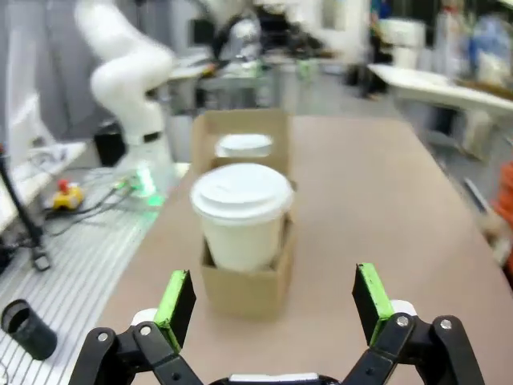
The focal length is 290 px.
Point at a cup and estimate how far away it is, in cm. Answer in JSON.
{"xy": [241, 200], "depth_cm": 24.2}
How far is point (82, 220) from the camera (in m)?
0.74
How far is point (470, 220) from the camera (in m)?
0.44
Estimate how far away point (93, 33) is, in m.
0.57
